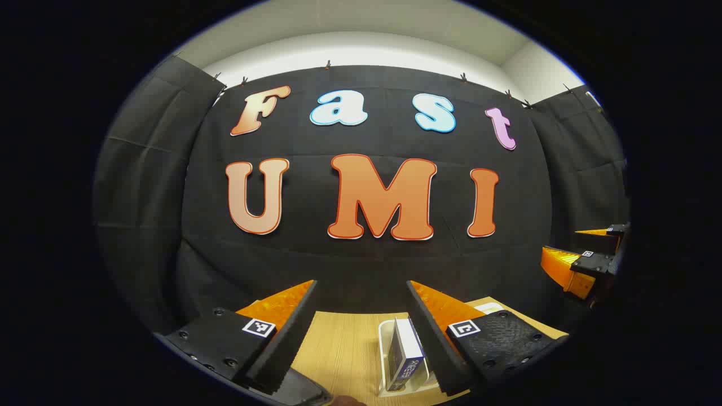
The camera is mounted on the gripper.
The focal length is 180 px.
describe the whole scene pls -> A fisheye camera looks past two black and orange gripper fingers toward a black fabric backdrop with large cutout letters reading "Fast UMI". Below is a light wood surface with a white container holding a dark and white boxy item between the fingers. Another black and orange gripper-like device is visible at the right edge.
From the camera's point of view, which is nearer: the point at (488, 296) or the point at (255, 313)? Answer in a sentence. -> From the camera's viewpoint, the closer of the point at (488, 296) and the point at (255, 313) is the point at (255, 313).
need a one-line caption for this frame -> Fisheye view from a gripper facing a black curtain with "Fast UMI" spelled out in big colorful letters.
The point at (355, 103) is how far from the camera? Answer in a sentence. -> The estimated depth of the point at (355, 103) from the camera is 25.1 inches.
I want to know how far the spot located at (366, 265) is from the point at (245, 187). Answer in a sentence. -> In the real scene, the spot located at (366, 265) and the point at (245, 187) are separated by 24.0 inches, point to point.
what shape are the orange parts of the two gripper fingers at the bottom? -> They're roughly triangular, tapering to a point at the tip.
Guess how far the spot located at (366, 265) is from the lens. Answer in a sentence. -> The range from the camera to the spot located at (366, 265) is 25.4 inches.
